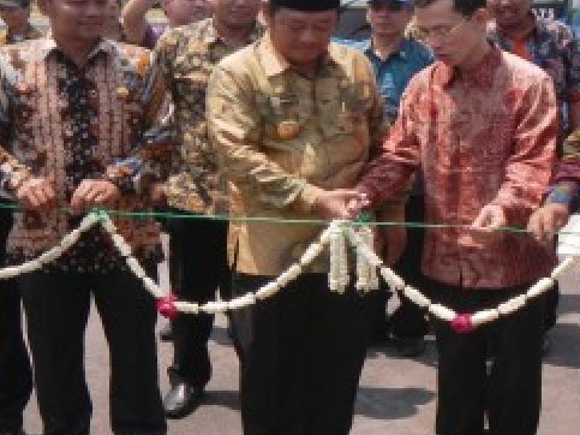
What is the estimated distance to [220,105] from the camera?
11.5ft

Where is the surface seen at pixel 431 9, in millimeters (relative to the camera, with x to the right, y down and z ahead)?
(502, -740, 3355)

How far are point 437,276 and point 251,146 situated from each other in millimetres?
836

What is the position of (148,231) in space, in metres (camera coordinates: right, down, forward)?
(-0.54, 0.05, 3.82)

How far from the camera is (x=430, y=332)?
560 centimetres

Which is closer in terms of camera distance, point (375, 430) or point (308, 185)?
point (308, 185)

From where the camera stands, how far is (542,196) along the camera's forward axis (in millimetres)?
3323

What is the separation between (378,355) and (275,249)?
2.01m

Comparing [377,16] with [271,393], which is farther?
[377,16]

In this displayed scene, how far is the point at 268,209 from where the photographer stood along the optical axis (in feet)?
11.6

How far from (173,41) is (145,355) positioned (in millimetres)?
1542

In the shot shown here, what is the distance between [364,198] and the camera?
3.40m

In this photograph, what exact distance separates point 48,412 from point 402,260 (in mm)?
1888

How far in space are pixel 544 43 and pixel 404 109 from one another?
5.44 ft

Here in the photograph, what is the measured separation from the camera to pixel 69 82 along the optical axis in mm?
3712

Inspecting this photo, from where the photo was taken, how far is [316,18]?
133 inches

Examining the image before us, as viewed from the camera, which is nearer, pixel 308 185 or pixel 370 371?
pixel 308 185

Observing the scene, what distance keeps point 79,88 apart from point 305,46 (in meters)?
0.91

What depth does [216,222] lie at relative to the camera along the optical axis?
15.3 ft

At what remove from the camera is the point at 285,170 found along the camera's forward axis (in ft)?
11.5

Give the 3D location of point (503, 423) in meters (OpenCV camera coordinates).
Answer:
(0.81, 0.78, 3.57)
